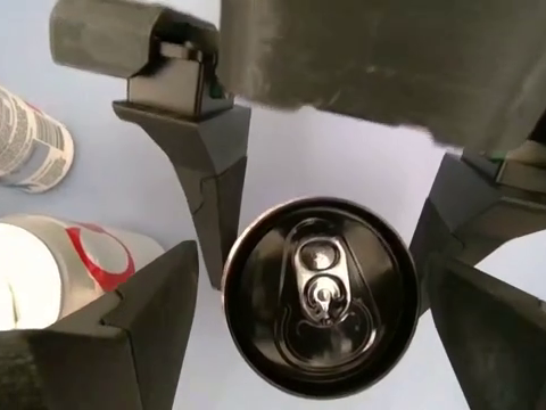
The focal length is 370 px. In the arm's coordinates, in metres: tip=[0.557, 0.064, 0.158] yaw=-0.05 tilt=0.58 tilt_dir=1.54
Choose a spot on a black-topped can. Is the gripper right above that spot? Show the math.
Black-topped can: at (320, 289)
Spot straight below the gripper: (315, 275)
Offset right in the image ≈ 0.002 m
Offset up in the image ≈ -0.005 m
Image right, in the arm's axes = (cos(yaw), sin(yaw)) = (cos(-0.05), sin(-0.05)) = (0.999, -0.050)
Image up, in the arm's axes = (-sin(yaw), cos(yaw)) = (0.050, 0.999)
Move = offset right * image right + offset up * image up = 0.002 * (0.999, -0.050) + (-0.005) * (0.050, 0.999) = (0.002, -0.005) m
Target = tip + move = (0.557, 0.064) + (0.002, -0.005) = (0.559, 0.059) m
Length of the move = sqrt(0.002^2 + (-0.005)^2) = 0.005 m
Lined up (within 0.02 m)? 0.005 < 0.02, so yes
